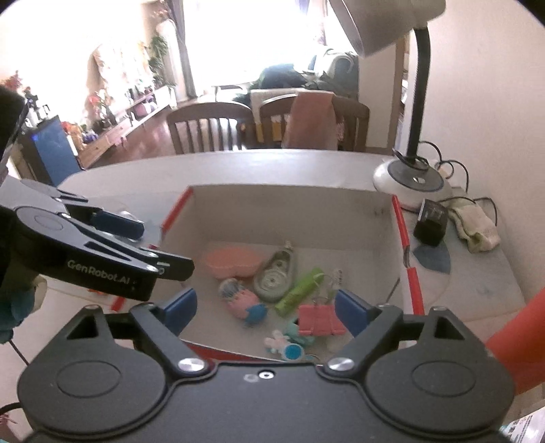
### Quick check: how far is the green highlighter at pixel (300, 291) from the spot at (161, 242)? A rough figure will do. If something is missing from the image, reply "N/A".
Best guess: 18 cm.

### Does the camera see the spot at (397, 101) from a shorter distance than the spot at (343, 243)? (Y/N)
N.

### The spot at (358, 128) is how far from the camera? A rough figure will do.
It's about 91 cm away.

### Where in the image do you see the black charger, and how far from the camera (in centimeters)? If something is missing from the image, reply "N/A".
(431, 221), 33 cm

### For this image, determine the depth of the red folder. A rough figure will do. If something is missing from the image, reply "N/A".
N/A

